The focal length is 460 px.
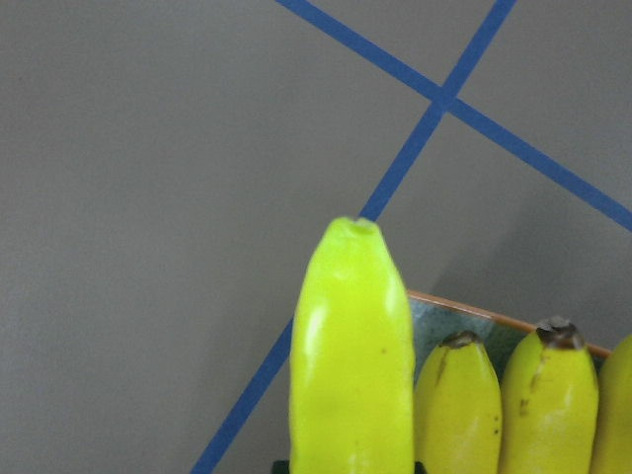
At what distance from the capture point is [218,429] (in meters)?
0.254

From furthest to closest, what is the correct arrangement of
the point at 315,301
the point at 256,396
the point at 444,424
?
the point at 256,396, the point at 444,424, the point at 315,301

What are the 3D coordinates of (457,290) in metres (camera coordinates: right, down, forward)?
(0.081, 0.030, 0.262)

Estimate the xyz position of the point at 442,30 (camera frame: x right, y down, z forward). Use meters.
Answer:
(0.075, -0.123, 0.269)

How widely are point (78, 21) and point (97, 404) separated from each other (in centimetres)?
21.9

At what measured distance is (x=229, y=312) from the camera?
0.846 feet

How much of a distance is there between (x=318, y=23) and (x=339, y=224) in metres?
0.190

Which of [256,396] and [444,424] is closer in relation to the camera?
[444,424]

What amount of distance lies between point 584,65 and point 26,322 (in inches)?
13.93

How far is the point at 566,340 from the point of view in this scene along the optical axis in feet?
0.584

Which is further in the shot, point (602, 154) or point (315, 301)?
point (602, 154)

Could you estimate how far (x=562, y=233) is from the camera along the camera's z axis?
0.870 feet

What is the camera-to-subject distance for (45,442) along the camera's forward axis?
9.92 inches

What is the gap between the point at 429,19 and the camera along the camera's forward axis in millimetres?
269

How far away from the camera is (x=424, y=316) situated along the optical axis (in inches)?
7.88

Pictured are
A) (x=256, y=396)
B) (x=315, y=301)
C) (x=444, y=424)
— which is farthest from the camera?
(x=256, y=396)

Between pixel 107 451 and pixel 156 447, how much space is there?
2.7 cm

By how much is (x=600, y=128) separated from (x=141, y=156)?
267mm

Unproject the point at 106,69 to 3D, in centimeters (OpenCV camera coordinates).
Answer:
(-12.1, -9.8, 26.3)

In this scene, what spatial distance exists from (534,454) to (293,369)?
0.125 m

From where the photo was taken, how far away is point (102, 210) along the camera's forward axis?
25.9cm

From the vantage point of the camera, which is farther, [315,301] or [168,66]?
[168,66]

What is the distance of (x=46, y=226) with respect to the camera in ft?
0.846
